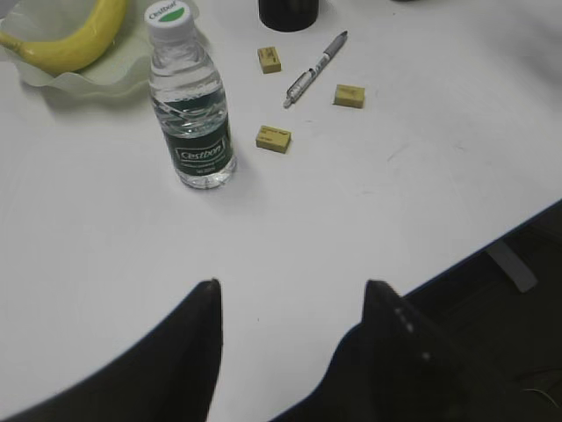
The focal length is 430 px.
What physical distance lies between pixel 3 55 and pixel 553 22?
25.58 inches

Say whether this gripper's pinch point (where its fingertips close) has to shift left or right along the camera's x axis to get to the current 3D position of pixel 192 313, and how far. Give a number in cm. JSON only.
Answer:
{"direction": "left", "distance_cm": 2.2}

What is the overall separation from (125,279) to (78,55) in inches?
10.88

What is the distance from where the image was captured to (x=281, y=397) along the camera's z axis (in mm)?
314

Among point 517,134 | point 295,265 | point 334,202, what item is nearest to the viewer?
point 295,265

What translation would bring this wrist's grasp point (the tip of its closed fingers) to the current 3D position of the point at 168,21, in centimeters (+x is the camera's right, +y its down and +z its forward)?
(-7.6, -14.8, 16.4)

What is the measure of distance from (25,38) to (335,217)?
0.41 m

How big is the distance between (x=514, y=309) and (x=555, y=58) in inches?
29.73

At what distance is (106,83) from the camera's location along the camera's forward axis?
17.47 inches

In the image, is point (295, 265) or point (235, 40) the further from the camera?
point (235, 40)

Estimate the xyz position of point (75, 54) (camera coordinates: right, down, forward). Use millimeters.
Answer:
(-229, -157, 487)

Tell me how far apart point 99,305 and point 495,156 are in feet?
1.28

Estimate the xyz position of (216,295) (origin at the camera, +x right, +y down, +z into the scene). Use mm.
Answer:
(-16, 25, 108)

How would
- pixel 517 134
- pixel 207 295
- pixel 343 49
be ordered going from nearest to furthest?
pixel 207 295 < pixel 517 134 < pixel 343 49

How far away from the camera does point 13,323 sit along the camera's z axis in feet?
1.13

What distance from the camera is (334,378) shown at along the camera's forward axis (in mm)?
321

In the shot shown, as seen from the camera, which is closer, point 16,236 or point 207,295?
point 207,295

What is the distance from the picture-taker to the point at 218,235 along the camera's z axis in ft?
1.27

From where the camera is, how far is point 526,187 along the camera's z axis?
1.356 feet

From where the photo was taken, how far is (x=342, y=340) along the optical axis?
0.34 metres

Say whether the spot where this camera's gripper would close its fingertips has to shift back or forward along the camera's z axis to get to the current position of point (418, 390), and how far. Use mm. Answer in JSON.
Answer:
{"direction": "back", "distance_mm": 45}

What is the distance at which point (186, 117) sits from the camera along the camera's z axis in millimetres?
336

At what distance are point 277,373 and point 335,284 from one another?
0.08 metres

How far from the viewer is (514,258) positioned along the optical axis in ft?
3.64

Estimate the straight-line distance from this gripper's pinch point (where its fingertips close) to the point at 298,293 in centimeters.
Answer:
24.1

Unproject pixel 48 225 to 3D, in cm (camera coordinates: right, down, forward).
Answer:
(-21.0, 2.8, 39.4)
